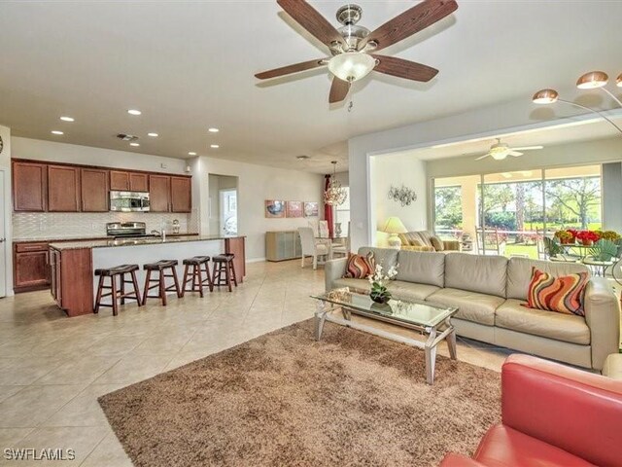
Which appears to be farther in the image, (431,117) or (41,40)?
(431,117)

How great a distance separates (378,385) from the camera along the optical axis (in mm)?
2320

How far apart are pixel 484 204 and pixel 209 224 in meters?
7.02

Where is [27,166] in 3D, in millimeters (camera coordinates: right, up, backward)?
(-4891, 1149, -5391)

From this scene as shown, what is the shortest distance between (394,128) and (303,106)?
1787mm

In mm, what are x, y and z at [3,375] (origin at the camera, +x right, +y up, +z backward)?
(-2517, -1157, -2555)

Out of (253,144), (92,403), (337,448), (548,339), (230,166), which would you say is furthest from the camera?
(230,166)

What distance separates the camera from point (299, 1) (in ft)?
5.13

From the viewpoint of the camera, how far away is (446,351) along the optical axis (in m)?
2.90

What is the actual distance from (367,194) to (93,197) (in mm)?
5302

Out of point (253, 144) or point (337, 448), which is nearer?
point (337, 448)

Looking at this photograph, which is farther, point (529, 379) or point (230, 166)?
point (230, 166)

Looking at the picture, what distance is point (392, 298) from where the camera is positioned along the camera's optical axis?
3.19 m

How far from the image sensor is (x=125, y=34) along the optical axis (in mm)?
2449

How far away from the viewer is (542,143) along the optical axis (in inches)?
256

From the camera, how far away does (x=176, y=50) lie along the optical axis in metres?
2.68

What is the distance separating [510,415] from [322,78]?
315cm

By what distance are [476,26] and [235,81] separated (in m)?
2.26

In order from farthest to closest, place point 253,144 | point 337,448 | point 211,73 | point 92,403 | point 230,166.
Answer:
point 230,166
point 253,144
point 211,73
point 92,403
point 337,448

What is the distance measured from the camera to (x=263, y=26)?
7.71 feet

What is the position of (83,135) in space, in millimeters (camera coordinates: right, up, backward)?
(-3989, 1709, -5465)

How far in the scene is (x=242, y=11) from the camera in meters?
2.16

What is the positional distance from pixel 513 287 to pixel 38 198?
291 inches
